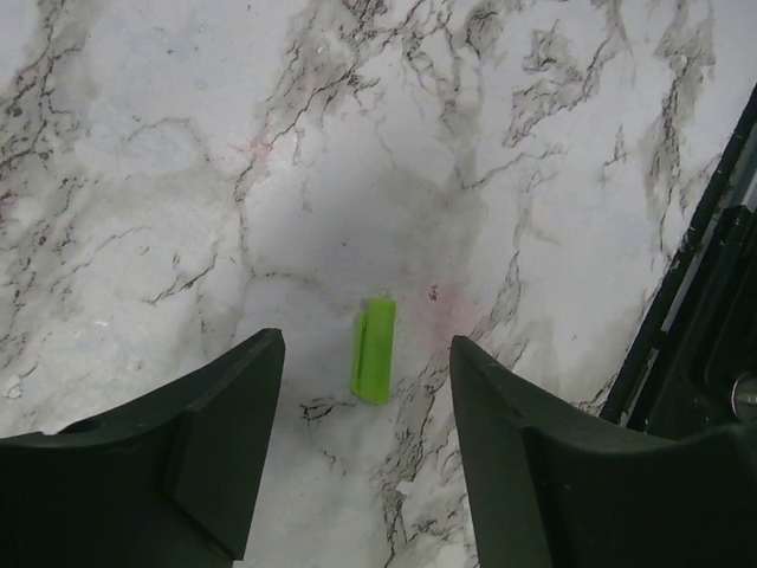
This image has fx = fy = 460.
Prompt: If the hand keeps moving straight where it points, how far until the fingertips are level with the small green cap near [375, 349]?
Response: The small green cap near [375, 349]: 0.019m.

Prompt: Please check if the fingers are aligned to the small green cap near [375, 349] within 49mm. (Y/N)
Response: Y

